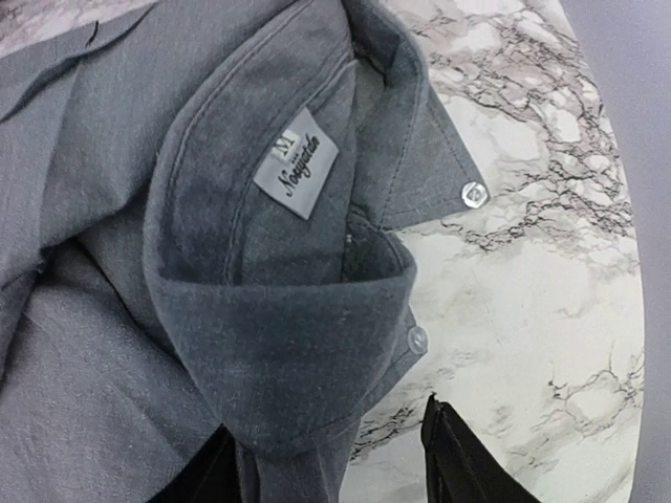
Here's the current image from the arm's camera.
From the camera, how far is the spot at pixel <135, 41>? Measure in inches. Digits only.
4.2
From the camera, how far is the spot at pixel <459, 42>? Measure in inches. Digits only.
6.6
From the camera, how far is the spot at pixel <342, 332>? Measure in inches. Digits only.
3.6
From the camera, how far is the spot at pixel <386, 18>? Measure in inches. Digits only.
4.7
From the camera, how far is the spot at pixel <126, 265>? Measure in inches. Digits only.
4.7
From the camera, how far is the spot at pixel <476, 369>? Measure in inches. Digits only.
6.1
